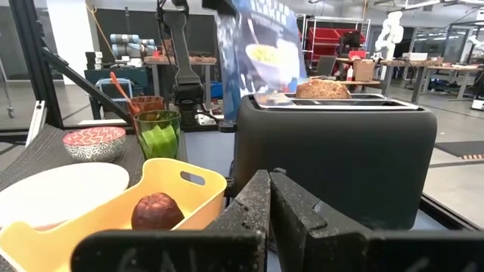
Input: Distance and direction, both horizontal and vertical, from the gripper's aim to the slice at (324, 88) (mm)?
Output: 105mm right and 1mm up, roughly.
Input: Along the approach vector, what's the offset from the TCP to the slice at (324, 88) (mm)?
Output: I'd say 251mm.
